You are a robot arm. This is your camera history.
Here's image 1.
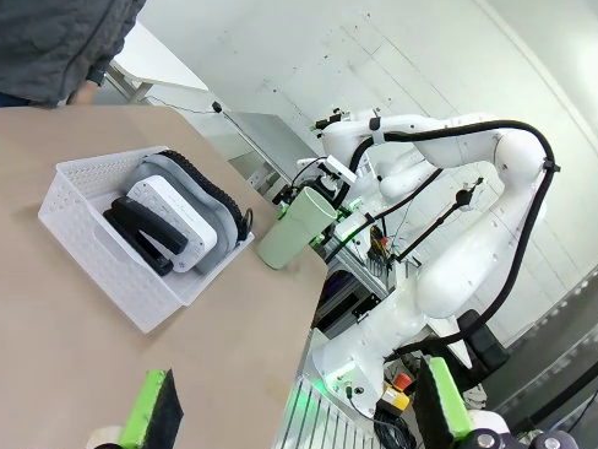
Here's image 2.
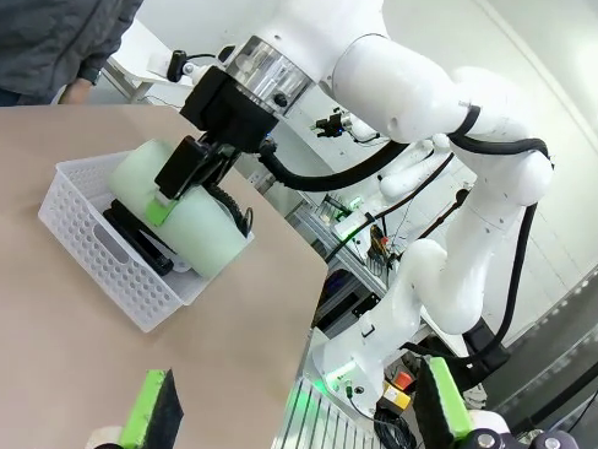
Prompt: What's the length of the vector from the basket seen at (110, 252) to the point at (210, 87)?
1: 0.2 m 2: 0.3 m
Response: 1

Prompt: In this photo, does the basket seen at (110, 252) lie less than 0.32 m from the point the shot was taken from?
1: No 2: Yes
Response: 1

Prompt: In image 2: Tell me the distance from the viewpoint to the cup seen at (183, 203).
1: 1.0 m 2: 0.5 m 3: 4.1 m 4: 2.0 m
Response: 2

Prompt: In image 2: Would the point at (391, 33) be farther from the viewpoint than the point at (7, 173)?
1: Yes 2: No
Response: 1

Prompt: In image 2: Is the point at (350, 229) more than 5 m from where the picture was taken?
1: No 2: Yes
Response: 1

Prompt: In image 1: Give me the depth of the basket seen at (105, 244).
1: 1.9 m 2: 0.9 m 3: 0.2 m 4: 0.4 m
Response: 4

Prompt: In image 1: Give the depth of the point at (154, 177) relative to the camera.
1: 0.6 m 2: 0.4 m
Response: 1

